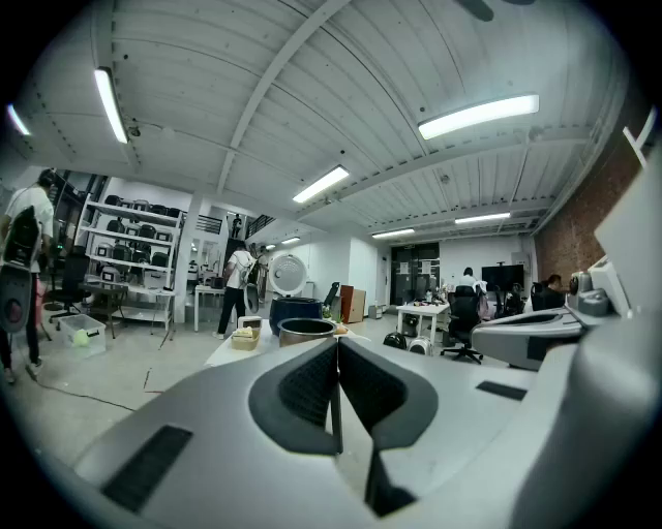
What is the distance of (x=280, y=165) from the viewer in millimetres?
2261

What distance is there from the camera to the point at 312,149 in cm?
191.4

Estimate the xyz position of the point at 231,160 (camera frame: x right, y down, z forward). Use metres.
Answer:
(-1.565, -1.552, 1.852)

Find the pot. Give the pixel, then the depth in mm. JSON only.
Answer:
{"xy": [307, 329], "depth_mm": 669}

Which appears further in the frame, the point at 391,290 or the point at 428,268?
the point at 391,290

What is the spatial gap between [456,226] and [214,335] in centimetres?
593.3

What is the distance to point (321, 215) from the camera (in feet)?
13.529

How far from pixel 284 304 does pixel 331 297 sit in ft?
9.725

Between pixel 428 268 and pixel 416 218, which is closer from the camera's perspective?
pixel 416 218

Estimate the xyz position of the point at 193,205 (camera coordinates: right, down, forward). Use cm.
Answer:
(-285.5, -118.1, 242.3)

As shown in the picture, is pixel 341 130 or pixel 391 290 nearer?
pixel 341 130

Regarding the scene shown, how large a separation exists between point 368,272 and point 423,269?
1.946 m

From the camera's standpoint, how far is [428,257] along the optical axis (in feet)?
15.730

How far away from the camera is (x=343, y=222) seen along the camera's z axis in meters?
4.541

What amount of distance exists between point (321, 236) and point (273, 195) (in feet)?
7.242

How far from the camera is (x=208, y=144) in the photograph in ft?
5.216

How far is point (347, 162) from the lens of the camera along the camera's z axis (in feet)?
7.072

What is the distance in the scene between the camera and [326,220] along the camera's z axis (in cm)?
448.0
